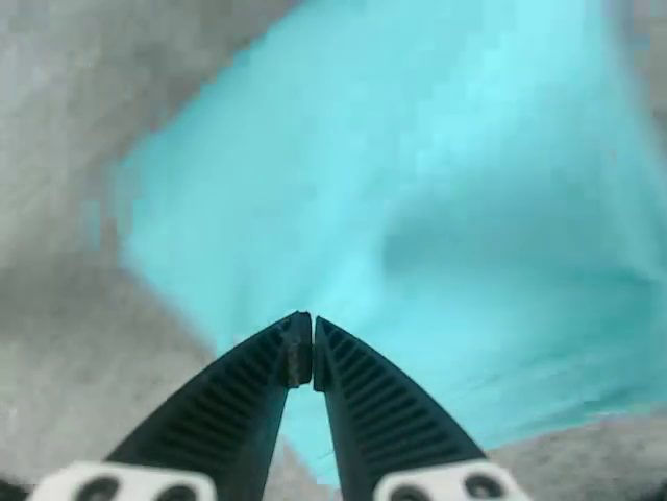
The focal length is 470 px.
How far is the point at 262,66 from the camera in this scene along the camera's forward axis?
149 mm

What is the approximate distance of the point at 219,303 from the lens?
0.623 feet

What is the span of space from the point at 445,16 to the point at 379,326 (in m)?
0.115

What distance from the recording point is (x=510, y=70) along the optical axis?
0.148m

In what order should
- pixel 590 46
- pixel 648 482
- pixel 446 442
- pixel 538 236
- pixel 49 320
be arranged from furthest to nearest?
pixel 648 482 > pixel 49 320 > pixel 538 236 > pixel 590 46 > pixel 446 442

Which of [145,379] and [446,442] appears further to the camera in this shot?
[145,379]

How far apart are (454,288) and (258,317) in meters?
0.080

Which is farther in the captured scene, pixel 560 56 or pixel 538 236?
pixel 538 236

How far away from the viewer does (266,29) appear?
0.472ft

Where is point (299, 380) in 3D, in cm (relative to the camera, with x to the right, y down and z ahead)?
(-1.1, 3.3, 12.1)

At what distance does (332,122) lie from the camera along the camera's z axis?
15.6cm

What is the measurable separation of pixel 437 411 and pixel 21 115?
162 millimetres

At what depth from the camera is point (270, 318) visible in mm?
193

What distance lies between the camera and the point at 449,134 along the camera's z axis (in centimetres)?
15.7

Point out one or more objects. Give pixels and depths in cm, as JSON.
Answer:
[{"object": "teal shirt", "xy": [417, 209], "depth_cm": 16.9}]

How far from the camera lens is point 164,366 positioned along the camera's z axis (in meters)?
0.205

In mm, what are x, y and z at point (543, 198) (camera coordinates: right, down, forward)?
(71, -18, 167)

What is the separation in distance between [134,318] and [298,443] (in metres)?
0.095
